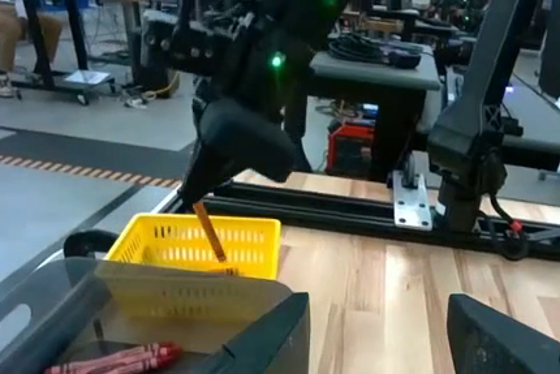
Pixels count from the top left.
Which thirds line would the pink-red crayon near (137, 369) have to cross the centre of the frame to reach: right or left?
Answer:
right
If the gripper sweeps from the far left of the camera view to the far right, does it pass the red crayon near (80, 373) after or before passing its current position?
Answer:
before
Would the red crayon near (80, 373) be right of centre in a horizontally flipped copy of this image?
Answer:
yes
